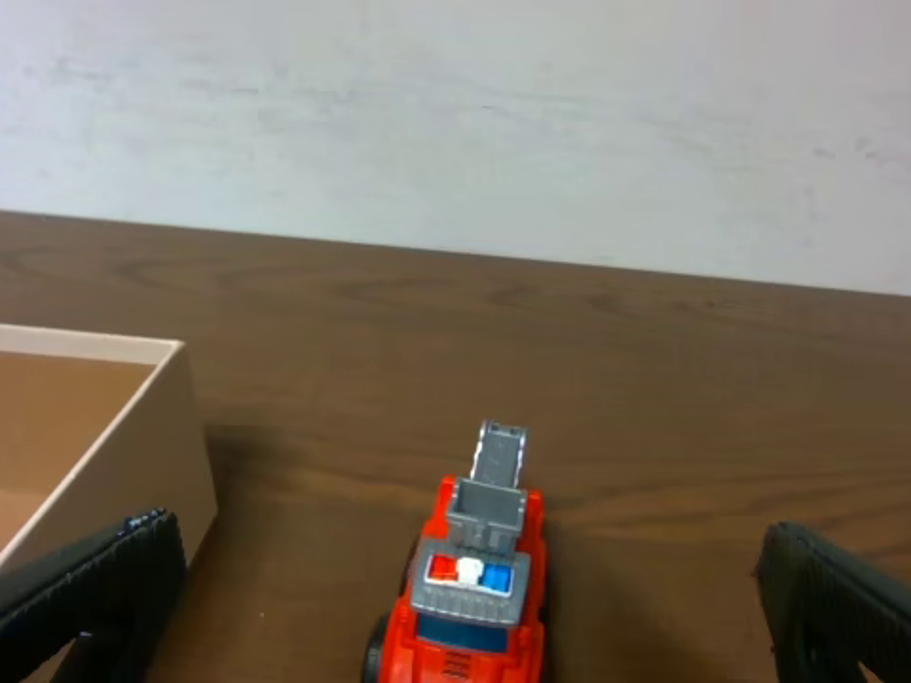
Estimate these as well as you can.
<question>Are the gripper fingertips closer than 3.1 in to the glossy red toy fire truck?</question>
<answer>Nope</answer>
